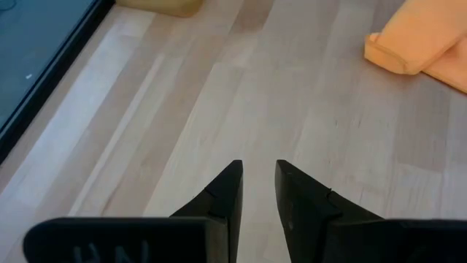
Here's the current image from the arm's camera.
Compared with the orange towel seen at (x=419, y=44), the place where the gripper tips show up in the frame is lower.
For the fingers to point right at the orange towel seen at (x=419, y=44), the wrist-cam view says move up.
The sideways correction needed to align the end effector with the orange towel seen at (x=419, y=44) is 19.5 cm right.
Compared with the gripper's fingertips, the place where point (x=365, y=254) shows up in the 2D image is lower.
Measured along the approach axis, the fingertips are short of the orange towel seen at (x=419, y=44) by 18.4 cm.
